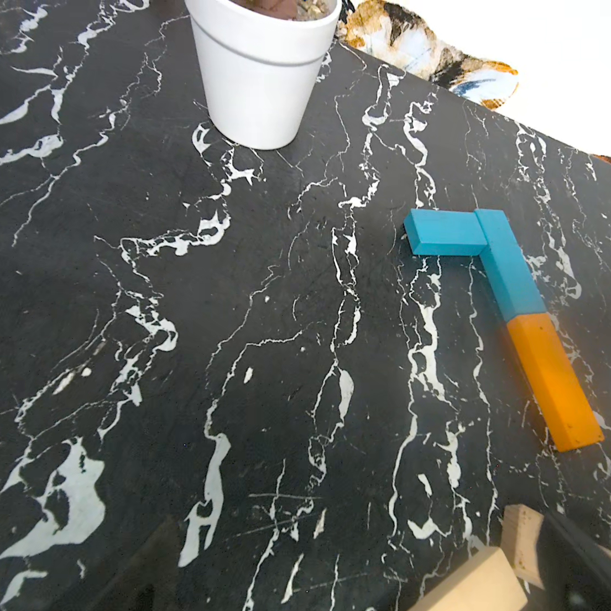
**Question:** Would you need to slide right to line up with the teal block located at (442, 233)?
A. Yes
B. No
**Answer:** A

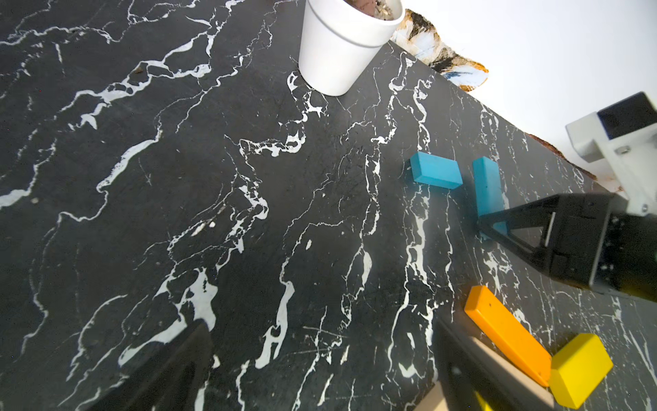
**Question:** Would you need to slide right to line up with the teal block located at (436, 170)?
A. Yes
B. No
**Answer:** A

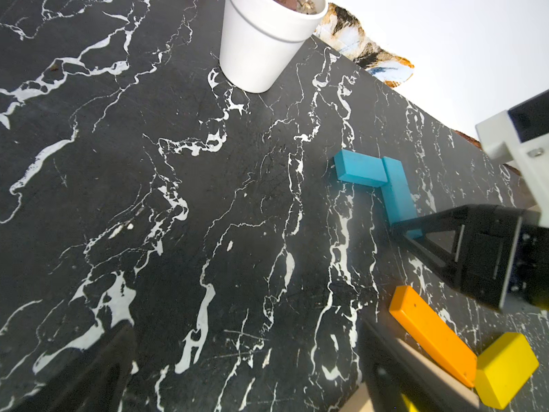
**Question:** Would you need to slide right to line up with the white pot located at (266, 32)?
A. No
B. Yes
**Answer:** B

